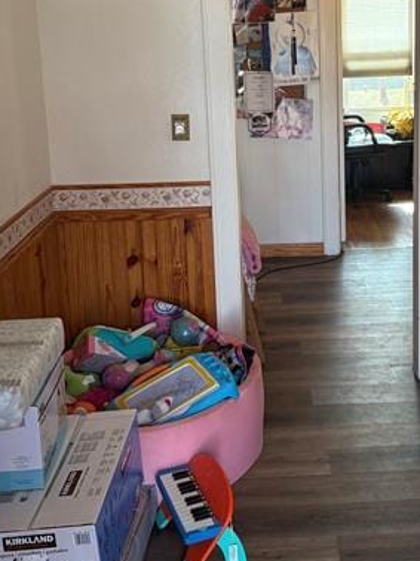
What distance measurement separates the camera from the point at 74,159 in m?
2.91

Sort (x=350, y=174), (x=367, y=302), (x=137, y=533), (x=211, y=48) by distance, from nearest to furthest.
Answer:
(x=137, y=533)
(x=211, y=48)
(x=367, y=302)
(x=350, y=174)

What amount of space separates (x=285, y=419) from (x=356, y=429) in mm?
297

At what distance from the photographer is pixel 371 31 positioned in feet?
19.7

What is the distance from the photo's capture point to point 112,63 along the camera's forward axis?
2761 mm

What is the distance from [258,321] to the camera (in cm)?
384

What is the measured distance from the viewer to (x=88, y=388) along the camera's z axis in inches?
101

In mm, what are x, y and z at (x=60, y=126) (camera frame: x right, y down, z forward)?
(-621, -644, 2867)

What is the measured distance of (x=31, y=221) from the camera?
2713 mm

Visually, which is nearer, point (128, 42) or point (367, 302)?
point (128, 42)

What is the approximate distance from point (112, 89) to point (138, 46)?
0.21m

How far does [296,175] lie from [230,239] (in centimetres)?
183

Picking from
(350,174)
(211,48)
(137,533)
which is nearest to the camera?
(137,533)

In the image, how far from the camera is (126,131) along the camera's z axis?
112 inches

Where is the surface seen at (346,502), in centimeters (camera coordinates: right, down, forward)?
(46, 73, 239)

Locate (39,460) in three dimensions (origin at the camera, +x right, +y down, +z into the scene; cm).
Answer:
(-42, 44, 187)

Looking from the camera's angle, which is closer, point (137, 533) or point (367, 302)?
point (137, 533)

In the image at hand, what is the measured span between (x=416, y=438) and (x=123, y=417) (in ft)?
3.86

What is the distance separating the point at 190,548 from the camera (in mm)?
2213

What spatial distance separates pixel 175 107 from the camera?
2.81 metres

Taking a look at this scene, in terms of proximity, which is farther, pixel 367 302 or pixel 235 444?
pixel 367 302

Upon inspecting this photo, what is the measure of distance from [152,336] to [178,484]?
75 cm

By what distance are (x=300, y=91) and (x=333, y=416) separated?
2389 millimetres
